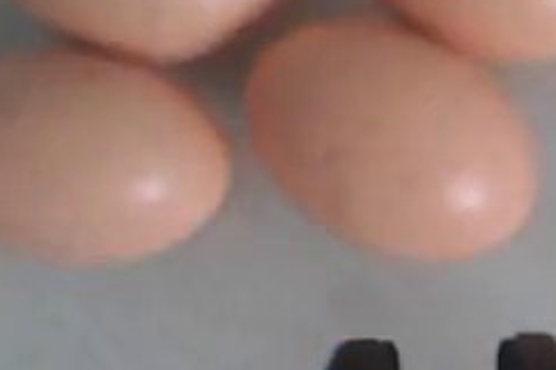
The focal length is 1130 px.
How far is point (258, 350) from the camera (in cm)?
23.9
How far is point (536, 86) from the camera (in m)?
0.250
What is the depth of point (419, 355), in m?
0.240
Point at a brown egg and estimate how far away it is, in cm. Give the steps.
Pixel: (382, 129)
Endpoints: (248, 84), (534, 199)
Size in the image = √((534 - 248)² + (199 - 84)²) = 308 px
True size ≈ 5.8 cm
Depth = focal length · true size / size in the image = 1130 · 5.8 / 308 = 21.3 cm
